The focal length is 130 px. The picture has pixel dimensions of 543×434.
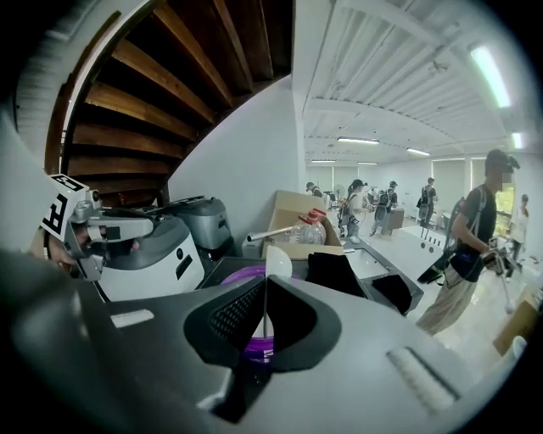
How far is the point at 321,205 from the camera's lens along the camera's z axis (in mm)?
1354

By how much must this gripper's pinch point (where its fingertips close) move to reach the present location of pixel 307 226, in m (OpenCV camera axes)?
(0.257, 0.037, 0.707)

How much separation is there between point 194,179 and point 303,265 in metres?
1.547

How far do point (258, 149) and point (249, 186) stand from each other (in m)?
0.422

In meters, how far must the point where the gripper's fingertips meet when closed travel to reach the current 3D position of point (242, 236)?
1.522

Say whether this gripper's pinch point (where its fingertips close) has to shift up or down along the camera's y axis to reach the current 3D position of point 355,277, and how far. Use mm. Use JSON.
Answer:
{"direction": "down", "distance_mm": 178}

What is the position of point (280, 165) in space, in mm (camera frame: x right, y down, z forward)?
(125, -528, 1379)

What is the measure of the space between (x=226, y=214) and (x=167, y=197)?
44.56 inches

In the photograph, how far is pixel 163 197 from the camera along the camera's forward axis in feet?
5.017

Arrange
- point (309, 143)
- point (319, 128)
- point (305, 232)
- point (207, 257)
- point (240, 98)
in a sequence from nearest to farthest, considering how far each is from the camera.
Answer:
point (305, 232) → point (207, 257) → point (240, 98) → point (319, 128) → point (309, 143)

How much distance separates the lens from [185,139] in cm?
113.8

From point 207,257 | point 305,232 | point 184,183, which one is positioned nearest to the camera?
point 305,232

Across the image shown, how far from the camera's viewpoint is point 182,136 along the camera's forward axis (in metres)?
1.066

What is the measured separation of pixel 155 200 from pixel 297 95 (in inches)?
97.38

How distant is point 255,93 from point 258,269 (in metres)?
1.665

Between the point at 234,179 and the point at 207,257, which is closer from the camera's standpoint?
the point at 207,257

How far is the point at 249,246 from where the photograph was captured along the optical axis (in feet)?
3.582

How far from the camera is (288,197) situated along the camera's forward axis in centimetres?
137.8

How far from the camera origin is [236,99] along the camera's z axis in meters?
1.109

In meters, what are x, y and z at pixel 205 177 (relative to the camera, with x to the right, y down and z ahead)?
(-0.762, -0.425, 1.423)

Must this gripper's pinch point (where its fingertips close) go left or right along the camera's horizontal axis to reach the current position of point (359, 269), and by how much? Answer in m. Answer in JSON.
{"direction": "right", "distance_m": 0.710}

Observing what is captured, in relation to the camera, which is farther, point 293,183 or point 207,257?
point 293,183

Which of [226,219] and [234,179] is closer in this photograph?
[226,219]

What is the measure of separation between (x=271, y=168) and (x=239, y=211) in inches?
24.49

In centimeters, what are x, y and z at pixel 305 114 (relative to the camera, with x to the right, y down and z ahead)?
(60.8, -168.2, 182.0)

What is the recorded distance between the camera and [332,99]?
1.550m

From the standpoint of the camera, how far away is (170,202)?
5.329 ft
